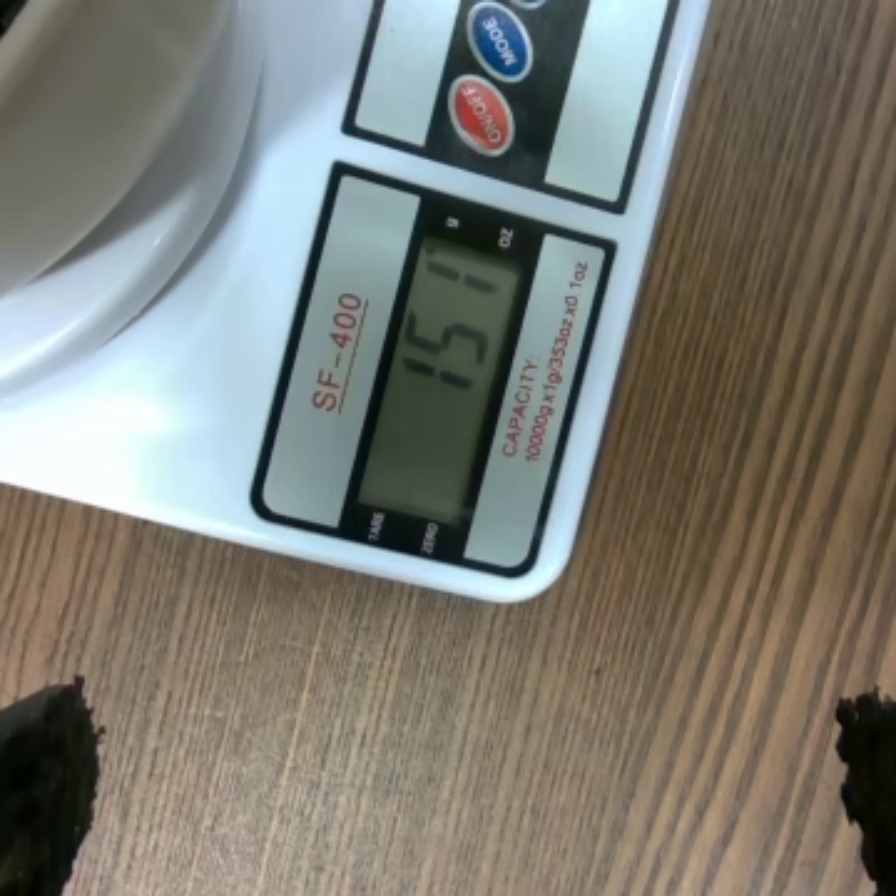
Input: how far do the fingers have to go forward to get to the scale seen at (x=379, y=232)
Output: 82 mm
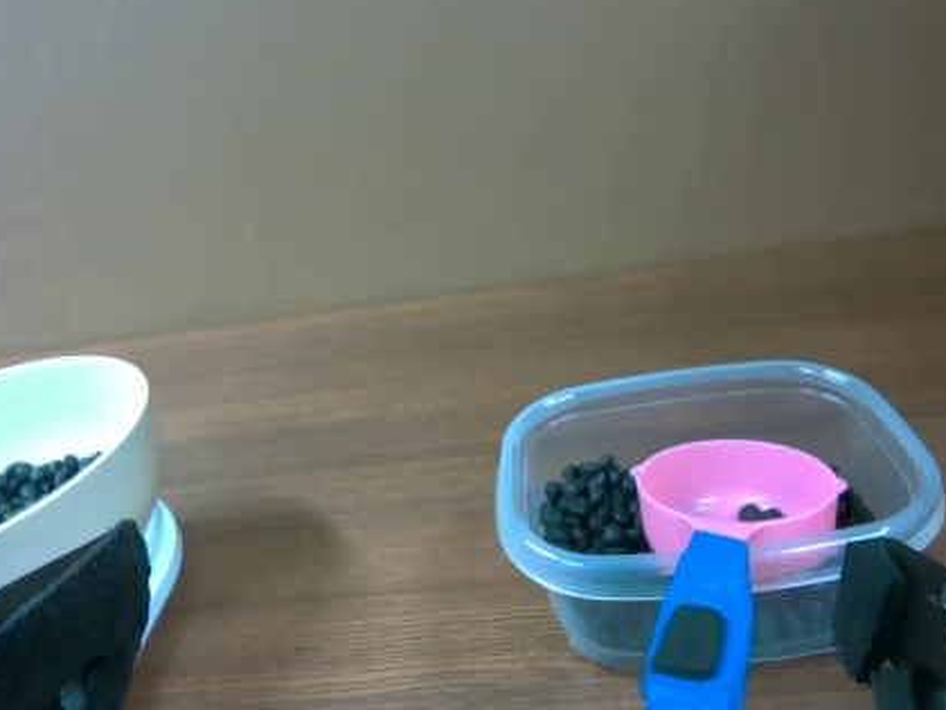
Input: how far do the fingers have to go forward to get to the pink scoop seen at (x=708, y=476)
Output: 179 mm
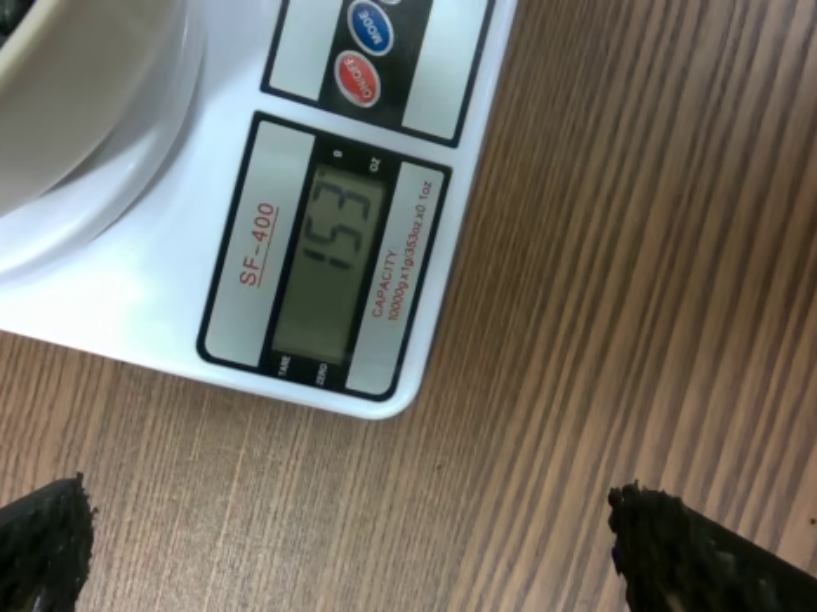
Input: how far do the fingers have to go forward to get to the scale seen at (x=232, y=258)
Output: 71 mm
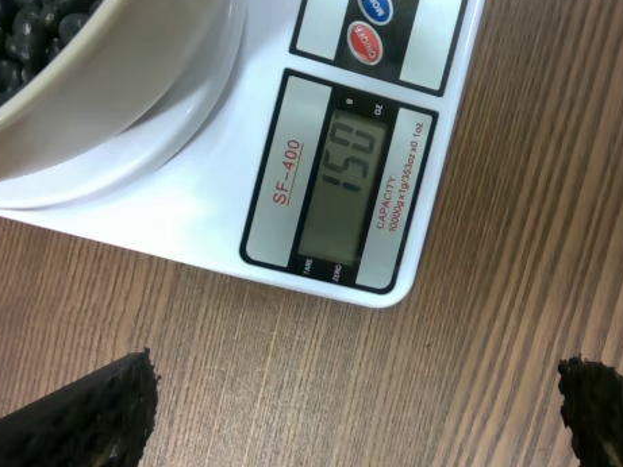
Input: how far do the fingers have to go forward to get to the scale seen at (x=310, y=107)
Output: 82 mm
